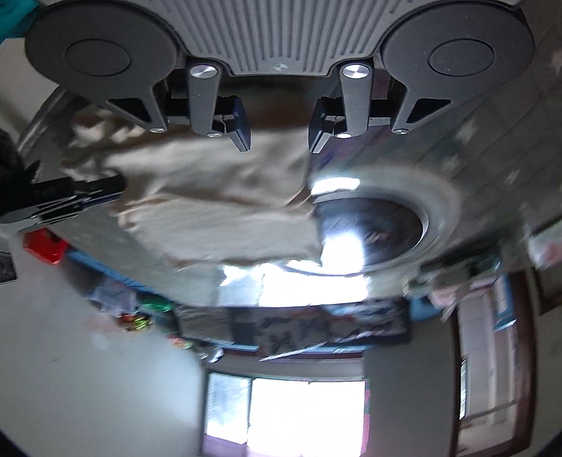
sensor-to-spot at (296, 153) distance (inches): 8
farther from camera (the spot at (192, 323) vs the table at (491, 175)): spot at (192, 323)
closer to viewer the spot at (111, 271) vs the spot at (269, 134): spot at (269, 134)
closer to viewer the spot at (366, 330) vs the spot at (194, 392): spot at (366, 330)
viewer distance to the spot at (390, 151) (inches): 9
